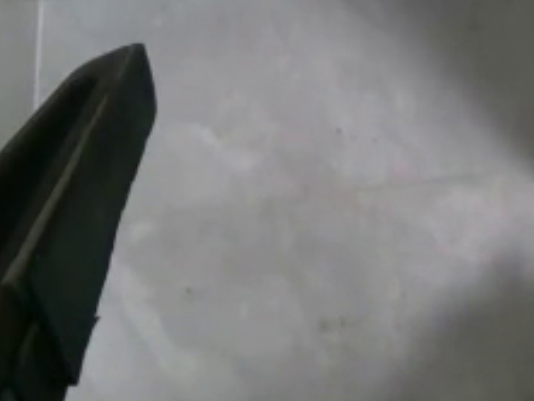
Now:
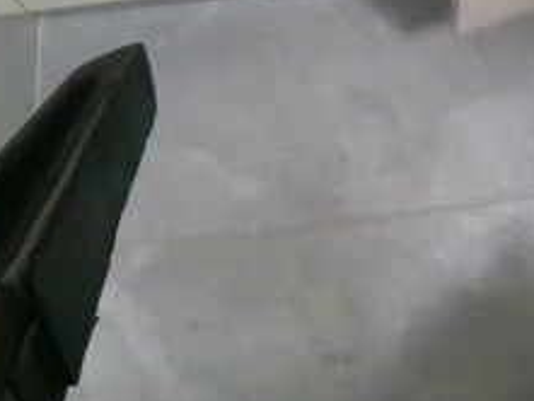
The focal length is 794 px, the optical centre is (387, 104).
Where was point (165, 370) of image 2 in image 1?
[163, 338]
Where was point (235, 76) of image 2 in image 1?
[231, 53]
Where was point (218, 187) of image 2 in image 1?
[215, 160]
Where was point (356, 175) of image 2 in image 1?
[350, 148]
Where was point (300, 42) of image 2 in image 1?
[295, 20]
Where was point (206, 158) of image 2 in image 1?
[203, 132]
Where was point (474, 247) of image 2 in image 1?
[466, 217]
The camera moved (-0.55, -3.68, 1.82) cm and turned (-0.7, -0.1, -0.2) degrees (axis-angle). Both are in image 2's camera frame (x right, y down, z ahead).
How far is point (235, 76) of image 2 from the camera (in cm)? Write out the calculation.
In image 1: (231, 53)
Lens distortion: small
With the camera's turn undone = (231, 53) rotated by (0.7, 0.1, 0.2) degrees = (233, 43)
Disparity in y = 43 - 76 = -33 px
Pixels from centre = 43 - 104 = -61 px
Depth = (focal length · move down - pixels from centre · move ahead) / disparity = (794 · (-3.68) - (-61) · 1.82) / (-33) = (-2921.92 - (-111.02)) / (-33) = -2810.9 / (-33) = 85.2 cm
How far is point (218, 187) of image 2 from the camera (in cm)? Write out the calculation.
In image 1: (215, 160)
Lens distortion: small
With the camera's turn undone = (215, 160) rotated by (0.7, 0.1, 0.2) degrees = (216, 150)
Disparity in y = 150 - 187 = -37 px
Pixels from centre = 150 - 104 = 46 px
Depth = (focal length · move down - pixels from centre · move ahead) / disparity = (794 · (-3.68) - 46 · 1.82) / (-37) = (-2921.92 - 83.72) / (-37) = -3005.64 / (-37) = 81.2 cm
